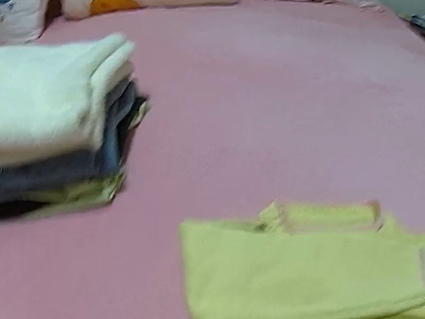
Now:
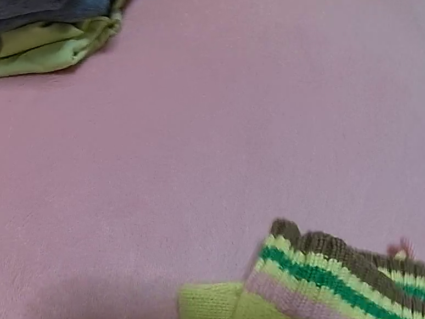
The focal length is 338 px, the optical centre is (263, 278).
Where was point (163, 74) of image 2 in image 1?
[152, 196]
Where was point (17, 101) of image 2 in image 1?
[84, 220]
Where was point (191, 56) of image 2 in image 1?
[163, 184]
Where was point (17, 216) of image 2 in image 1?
[96, 266]
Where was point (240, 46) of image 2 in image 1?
[186, 173]
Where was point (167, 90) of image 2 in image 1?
[155, 204]
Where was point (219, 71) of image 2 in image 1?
[178, 188]
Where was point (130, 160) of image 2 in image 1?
[144, 236]
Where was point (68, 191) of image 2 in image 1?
[119, 253]
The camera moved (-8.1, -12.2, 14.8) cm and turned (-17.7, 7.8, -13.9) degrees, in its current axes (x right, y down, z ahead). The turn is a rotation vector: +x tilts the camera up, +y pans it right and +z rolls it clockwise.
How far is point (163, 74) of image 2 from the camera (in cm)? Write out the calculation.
In image 1: (152, 196)
Lens distortion: too large to triangulate
Estimated depth ≈ 15.7 cm
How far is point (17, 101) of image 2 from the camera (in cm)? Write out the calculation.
In image 1: (84, 220)
Lens distortion: too large to triangulate
Estimated depth ≈ 13.0 cm
